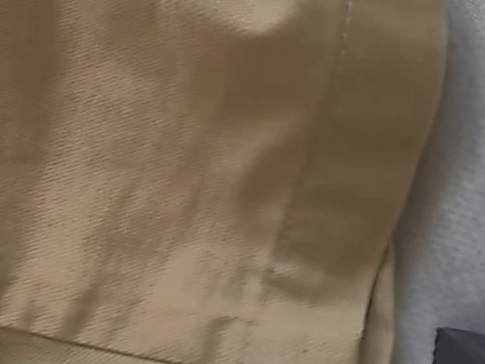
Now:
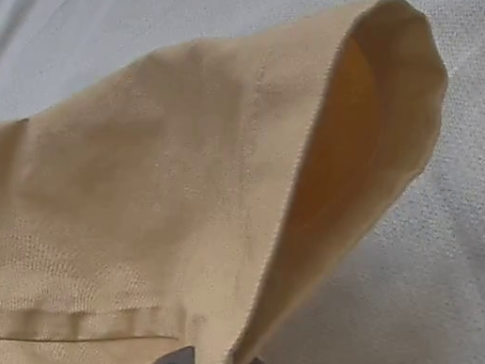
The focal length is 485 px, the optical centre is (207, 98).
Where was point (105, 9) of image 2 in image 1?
out of view
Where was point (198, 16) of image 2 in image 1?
out of view
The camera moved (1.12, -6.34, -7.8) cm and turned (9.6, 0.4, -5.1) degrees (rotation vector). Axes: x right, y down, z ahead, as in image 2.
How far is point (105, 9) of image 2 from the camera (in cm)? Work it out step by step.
Same point in image 1: out of view, so can't triangulate
Depth by eye ≈ 39.7 cm
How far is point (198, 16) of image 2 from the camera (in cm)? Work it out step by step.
Same point in image 1: out of view, so can't triangulate
Depth by eye ≈ 29.3 cm
